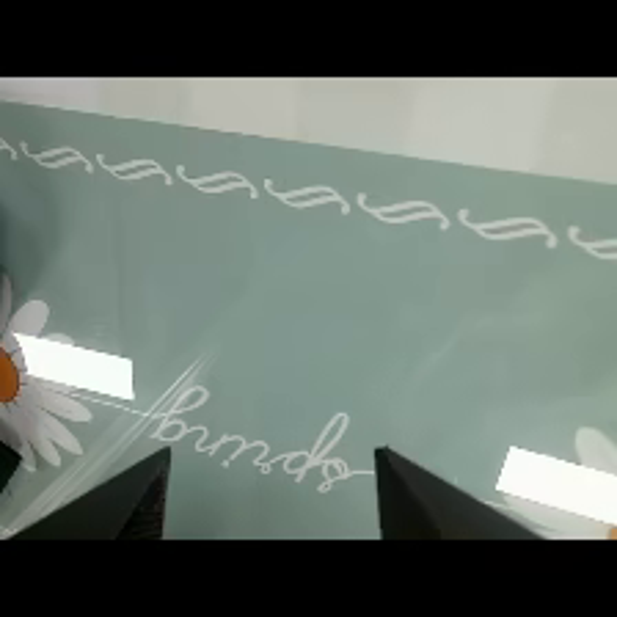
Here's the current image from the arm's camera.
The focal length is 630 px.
Distance of point (221, 373) from camera < 40 centimetres?
A: Yes B: No
A
What distance is point (307, 122) from the camera at?
A: 48.7 centimetres B: 23.2 centimetres
B
Which is the more distant of point (265, 444) and point (45, 502)?
A: point (45, 502) B: point (265, 444)
A
Which of point (398, 139) or point (75, 395) is the shorter distance from the camera?
A: point (398, 139) B: point (75, 395)
A
How much distance separates the camera from point (70, 455)?
A: 25.3 centimetres B: 50.5 centimetres C: 71.4 centimetres D: 35.7 centimetres
D
